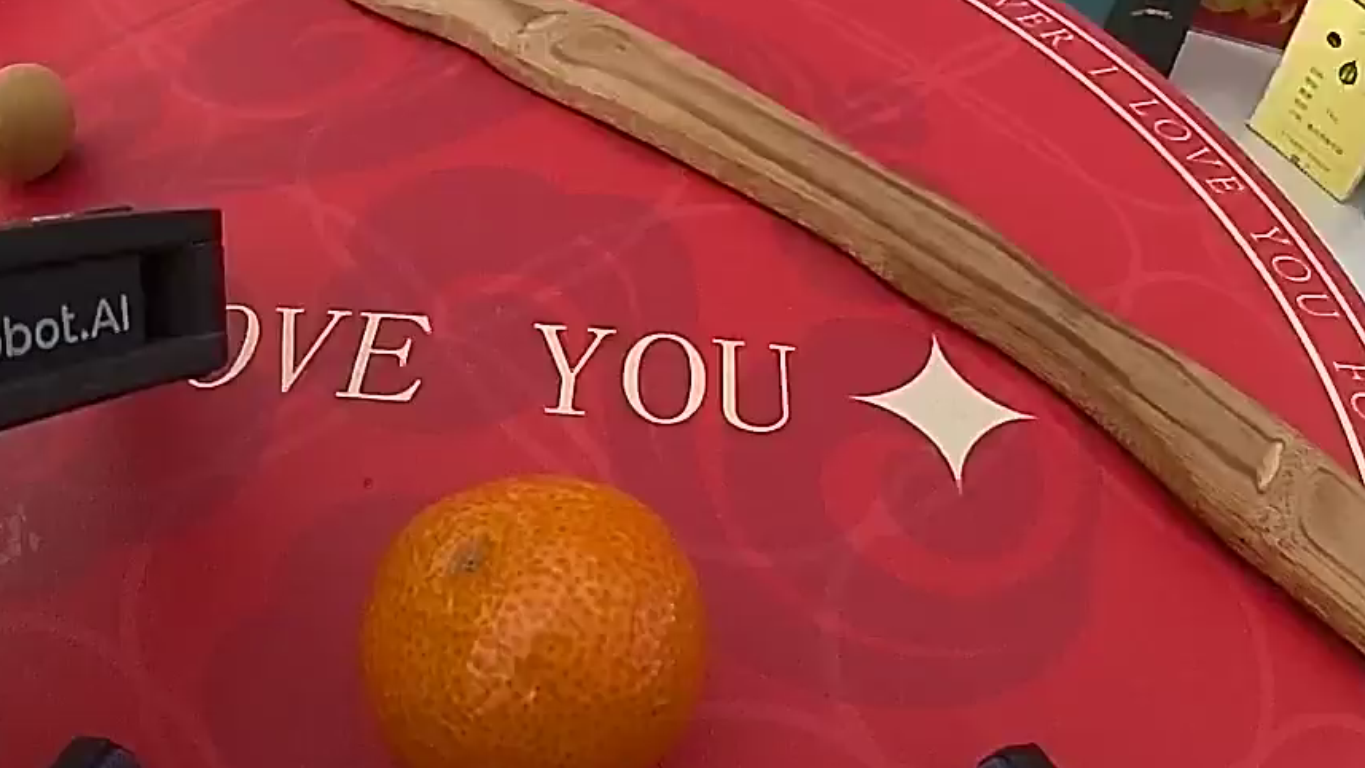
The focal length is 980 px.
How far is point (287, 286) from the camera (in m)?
0.163
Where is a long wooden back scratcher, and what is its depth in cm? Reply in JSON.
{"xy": [1361, 555], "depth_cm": 12.1}
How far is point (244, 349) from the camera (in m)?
0.154
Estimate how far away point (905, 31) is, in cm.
21.8
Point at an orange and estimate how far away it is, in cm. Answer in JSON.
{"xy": [529, 641], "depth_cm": 9.2}
